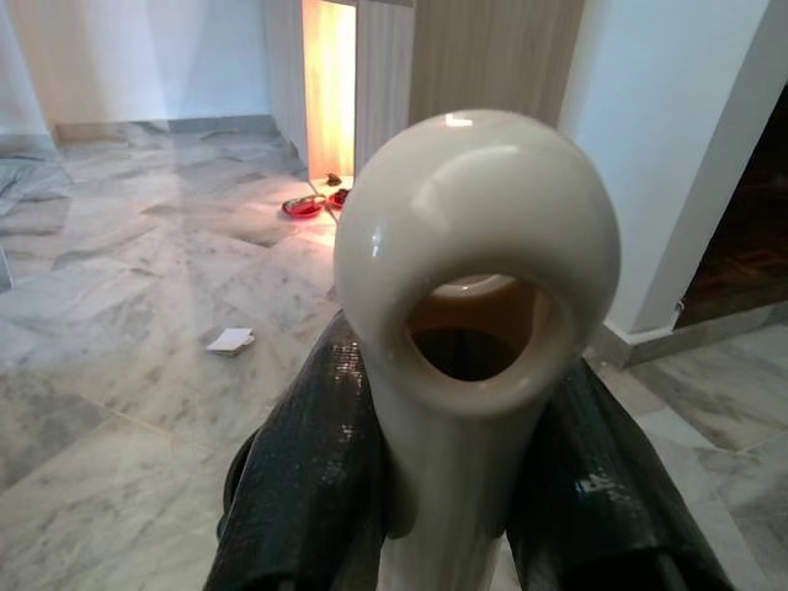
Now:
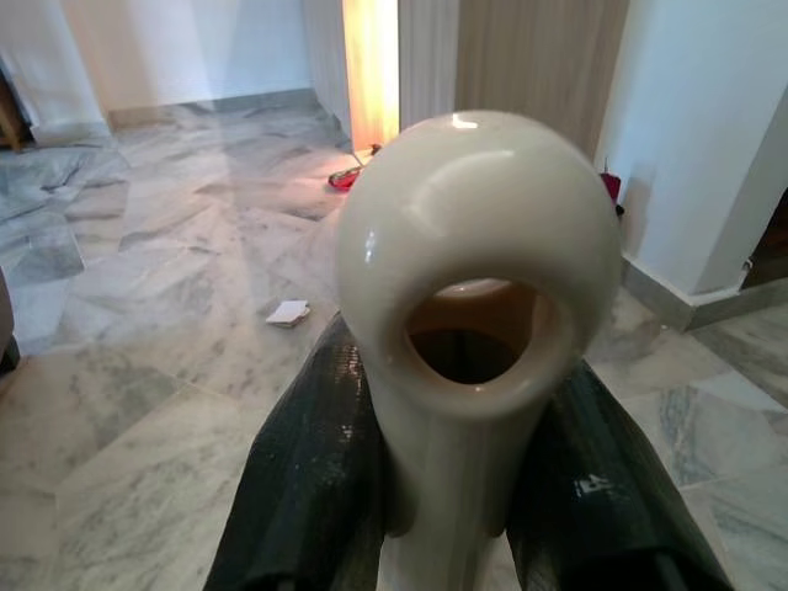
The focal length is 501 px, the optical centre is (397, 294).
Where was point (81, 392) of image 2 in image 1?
out of view
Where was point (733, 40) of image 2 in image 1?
[664, 97]
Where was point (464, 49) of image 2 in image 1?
[417, 88]
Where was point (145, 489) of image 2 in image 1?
[58, 531]
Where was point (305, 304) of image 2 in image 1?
[250, 332]
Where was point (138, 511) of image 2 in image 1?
[46, 556]
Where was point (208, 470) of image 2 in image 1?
[131, 509]
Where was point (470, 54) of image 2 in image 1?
[423, 93]
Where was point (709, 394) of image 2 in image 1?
[645, 431]
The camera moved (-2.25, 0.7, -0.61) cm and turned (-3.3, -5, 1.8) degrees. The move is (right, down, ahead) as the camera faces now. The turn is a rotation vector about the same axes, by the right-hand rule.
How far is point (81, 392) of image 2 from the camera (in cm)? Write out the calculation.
Match in image 1: out of view, so can't triangulate
Depth by eye ≈ 111.8 cm
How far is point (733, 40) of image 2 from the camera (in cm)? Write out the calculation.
Match in image 1: (664, 97)
Lens distortion: small
Without the rotation = (664, 97) rotated by (3.3, 5, -1.8) degrees = (724, 41)
Disparity in x = 724 - 733 = -9 px, too small to triangulate
Depth by eye ≈ 99.0 cm
